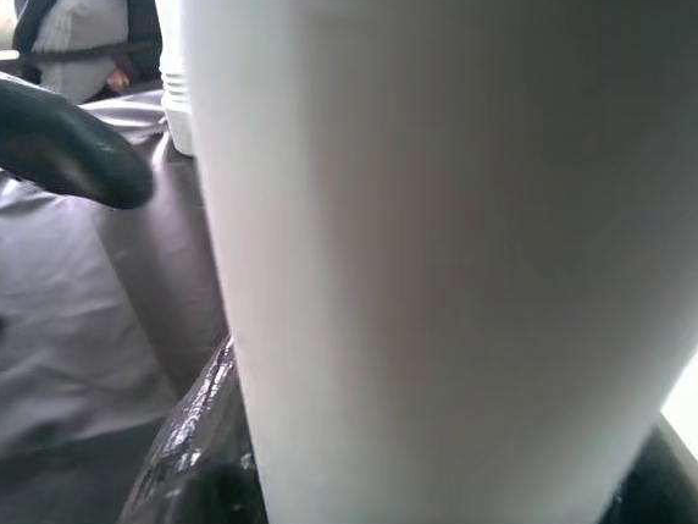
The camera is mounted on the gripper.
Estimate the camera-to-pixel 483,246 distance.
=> about 4.6 cm
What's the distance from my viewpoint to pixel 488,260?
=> about 4.7 cm
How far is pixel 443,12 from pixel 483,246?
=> about 2.0 cm
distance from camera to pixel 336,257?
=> about 5.0 cm
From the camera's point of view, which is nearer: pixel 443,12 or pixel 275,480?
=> pixel 443,12
